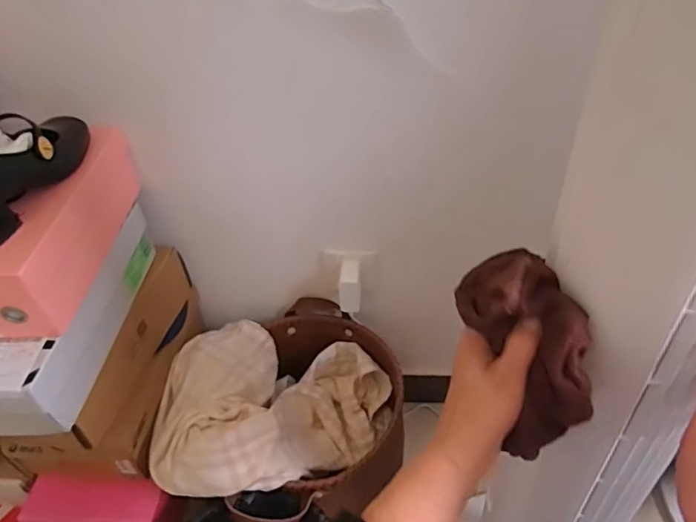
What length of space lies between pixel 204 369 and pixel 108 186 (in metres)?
0.307

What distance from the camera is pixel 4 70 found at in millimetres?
682

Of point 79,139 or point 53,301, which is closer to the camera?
point 53,301

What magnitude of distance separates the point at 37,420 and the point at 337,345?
48.7cm

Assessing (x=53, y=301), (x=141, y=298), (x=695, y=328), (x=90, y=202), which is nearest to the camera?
(x=695, y=328)

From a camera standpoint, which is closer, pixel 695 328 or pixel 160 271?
pixel 695 328

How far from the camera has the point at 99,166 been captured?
686 mm

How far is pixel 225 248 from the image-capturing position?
2.997 ft

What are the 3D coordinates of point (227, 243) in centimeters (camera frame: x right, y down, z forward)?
(-20.5, -3.0, 91.1)

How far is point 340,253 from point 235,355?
23.4 cm

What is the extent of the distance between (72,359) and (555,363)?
514mm

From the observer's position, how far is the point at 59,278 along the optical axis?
58.4 cm

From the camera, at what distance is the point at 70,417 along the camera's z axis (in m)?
0.603

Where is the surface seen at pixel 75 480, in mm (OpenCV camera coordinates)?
(-405, 327, 797)

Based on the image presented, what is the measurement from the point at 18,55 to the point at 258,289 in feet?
1.602

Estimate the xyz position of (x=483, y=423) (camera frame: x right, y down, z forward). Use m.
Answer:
(0.091, 0.109, 0.360)

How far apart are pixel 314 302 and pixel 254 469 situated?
327mm

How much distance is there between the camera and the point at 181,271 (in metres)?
0.868

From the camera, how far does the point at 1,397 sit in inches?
21.53

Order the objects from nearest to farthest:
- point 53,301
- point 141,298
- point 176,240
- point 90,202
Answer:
point 53,301 < point 90,202 < point 141,298 < point 176,240

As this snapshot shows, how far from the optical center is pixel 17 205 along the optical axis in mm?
595

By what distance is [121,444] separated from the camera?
2.391 ft

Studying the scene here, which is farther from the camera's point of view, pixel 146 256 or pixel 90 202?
pixel 146 256
